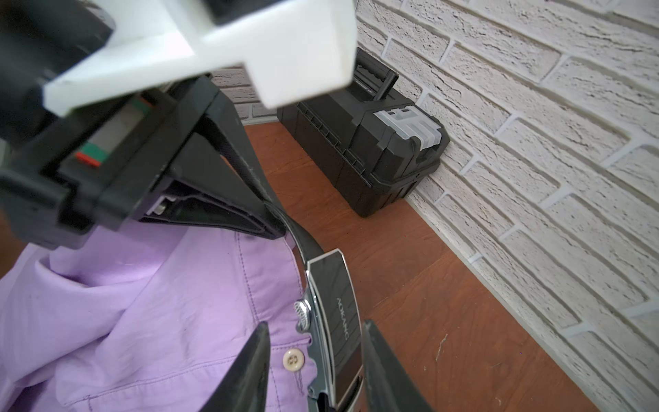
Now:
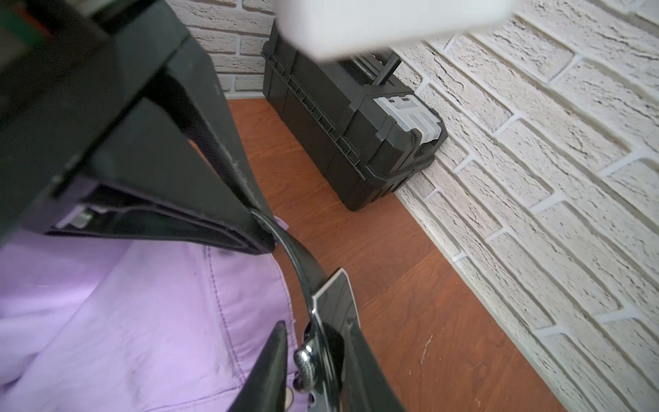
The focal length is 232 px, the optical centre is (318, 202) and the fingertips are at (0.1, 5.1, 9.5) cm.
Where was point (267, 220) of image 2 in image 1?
[276, 209]
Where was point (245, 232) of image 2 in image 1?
[260, 217]
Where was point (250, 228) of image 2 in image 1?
[264, 214]
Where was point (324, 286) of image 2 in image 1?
[319, 256]
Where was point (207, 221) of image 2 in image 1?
[234, 207]
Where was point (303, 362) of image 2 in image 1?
[301, 310]
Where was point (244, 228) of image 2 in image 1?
[259, 214]
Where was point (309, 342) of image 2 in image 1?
[305, 295]
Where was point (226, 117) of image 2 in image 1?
[244, 139]
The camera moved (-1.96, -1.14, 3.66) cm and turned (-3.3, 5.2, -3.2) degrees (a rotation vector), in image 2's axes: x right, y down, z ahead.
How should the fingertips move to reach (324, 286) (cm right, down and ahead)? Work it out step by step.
Same point in image 1: (319, 256)
Lens distortion: small
Corrected for the turn = (319, 256) rotated by (3.3, -5.2, 3.2) degrees = (295, 242)
Shift in y = 242 − 286 = -44 px
Pixels from centre = 242 − 202 = 40 px
Depth = (focal length × move down − pixels from centre × move ahead) / shift = (232 × (-1.14) − 40 × 3.66) / (-44) = (-264.48 − 146.4) / (-44) = -410.88 / (-44) = 9.3 cm
Right of the camera ≈ 0.3 cm
Down from the camera ≈ 3.1 cm
From the fingertips = (right, down, depth) − fingertips = (0.3, 3.1, 9.3) − (0.1, 5.1, 9.5) = (0.2, -2.0, -0.2) cm
Between the fingers? no
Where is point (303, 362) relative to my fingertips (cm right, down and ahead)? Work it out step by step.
Same point in image 1: (301, 310)
Lens distortion: small
Corrected for the turn = (301, 310) rotated by (3.3, -5.2, 3.2) degrees = (275, 294)
Shift in y = 294 − 362 = -68 px
Pixels from centre = 294 − 202 = 92 px
Depth = (focal length × move down − pixels from centre × move ahead) / shift = (232 × (-1.14) − 92 × 3.66) / (-68) = (-264.48 − 336.72) / (-68) = -601.2 / (-68) = 8.8 cm
Right of the camera ≈ -0.5 cm
Down from the camera ≈ 5.7 cm
From the fingertips = (right, down, depth) − fingertips = (-0.5, 5.7, 8.8) − (0.1, 5.1, 9.5) = (-0.6, 0.6, -0.7) cm
Between the fingers? yes
